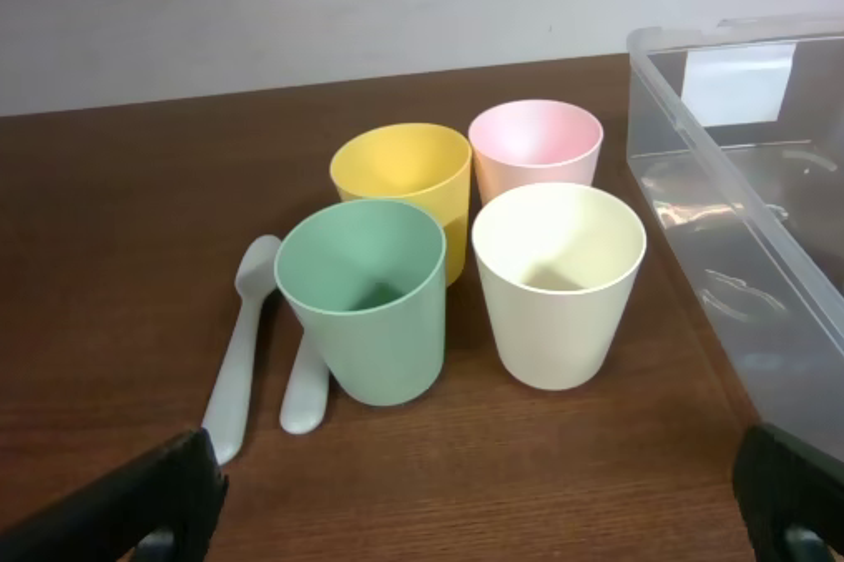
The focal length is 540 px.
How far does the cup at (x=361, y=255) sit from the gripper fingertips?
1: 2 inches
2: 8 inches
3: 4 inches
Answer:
2
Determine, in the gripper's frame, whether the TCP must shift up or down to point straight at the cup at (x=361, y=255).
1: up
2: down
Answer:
2
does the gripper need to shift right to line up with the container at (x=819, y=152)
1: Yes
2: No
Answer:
1
